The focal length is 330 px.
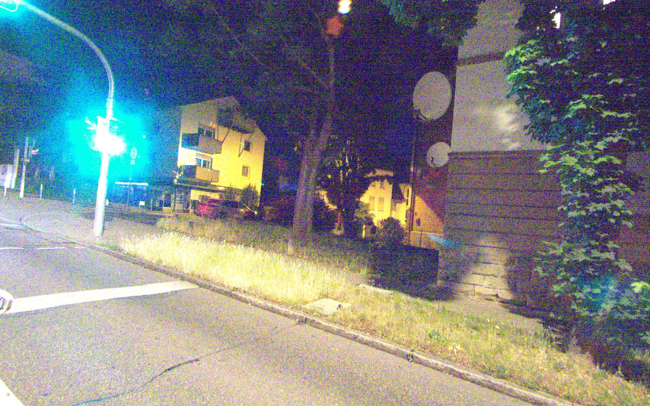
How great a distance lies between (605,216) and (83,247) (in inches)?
380

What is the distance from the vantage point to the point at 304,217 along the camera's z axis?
39.5 feet

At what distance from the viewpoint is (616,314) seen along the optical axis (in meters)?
3.59

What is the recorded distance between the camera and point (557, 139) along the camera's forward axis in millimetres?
4250

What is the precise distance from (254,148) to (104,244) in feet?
99.2

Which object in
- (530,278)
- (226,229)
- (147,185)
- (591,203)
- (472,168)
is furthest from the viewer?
(147,185)

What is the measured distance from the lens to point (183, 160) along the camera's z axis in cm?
2959

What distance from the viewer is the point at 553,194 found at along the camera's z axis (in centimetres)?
633

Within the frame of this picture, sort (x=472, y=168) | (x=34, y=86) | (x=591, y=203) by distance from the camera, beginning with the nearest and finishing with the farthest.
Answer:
1. (x=591, y=203)
2. (x=472, y=168)
3. (x=34, y=86)

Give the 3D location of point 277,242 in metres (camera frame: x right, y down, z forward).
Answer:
(-1.64, 0.98, 11.24)

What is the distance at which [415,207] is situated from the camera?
73.1 ft

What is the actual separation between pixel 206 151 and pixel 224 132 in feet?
9.98

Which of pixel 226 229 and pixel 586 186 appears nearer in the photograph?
pixel 586 186

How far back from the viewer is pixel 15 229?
30.4 ft

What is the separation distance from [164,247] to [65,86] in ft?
74.9

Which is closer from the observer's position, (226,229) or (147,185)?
(226,229)

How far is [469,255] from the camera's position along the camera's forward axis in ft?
22.9

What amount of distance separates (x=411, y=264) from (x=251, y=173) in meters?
29.2

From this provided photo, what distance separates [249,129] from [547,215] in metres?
30.8

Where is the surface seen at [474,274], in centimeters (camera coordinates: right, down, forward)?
(306, 124, 692)

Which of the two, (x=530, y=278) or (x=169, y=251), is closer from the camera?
(x=530, y=278)

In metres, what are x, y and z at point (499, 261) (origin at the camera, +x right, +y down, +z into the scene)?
(3.46, 0.96, 6.69)

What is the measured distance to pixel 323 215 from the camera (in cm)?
2141
